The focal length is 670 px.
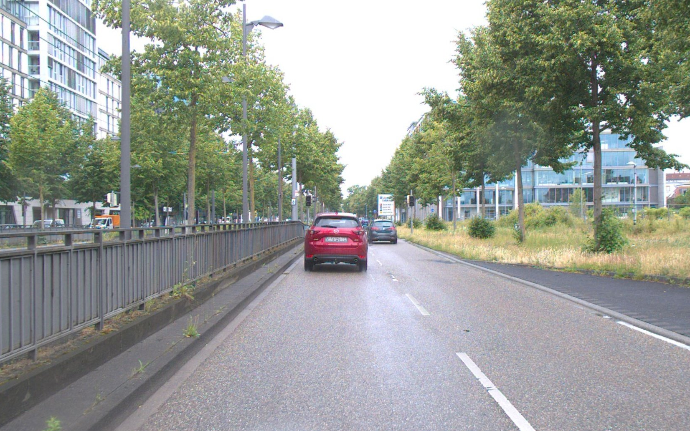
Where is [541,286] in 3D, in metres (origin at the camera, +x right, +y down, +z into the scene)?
(4.36, 1.51, 14.79)

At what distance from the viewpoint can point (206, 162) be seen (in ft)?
200

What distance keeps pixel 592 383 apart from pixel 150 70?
891 centimetres

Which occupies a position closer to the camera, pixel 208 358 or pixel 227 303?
pixel 208 358

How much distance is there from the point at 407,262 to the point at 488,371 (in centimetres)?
1773

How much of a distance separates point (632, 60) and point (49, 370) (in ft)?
63.8

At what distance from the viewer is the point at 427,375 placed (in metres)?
6.77

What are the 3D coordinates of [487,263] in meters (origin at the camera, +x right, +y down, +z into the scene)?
(4.96, 1.59, 23.28)

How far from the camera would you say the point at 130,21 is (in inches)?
312

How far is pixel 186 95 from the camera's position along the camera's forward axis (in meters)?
11.8

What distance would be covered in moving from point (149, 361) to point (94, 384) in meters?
0.90

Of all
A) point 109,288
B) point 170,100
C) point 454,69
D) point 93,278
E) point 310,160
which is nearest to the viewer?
point 93,278

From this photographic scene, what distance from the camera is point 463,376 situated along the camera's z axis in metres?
6.55

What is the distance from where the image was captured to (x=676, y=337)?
865cm

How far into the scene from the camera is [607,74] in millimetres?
23650

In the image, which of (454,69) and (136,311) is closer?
(136,311)

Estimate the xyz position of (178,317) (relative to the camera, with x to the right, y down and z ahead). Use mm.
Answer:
(-2224, 1301, 9123)

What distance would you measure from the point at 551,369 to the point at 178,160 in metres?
49.1

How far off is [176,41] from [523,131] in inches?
860

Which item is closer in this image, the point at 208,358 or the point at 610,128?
the point at 208,358

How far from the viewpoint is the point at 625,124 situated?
21109 mm

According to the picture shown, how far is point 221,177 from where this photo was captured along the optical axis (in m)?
71.9

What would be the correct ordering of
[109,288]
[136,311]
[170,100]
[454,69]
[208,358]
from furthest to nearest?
1. [454,69]
2. [170,100]
3. [136,311]
4. [208,358]
5. [109,288]
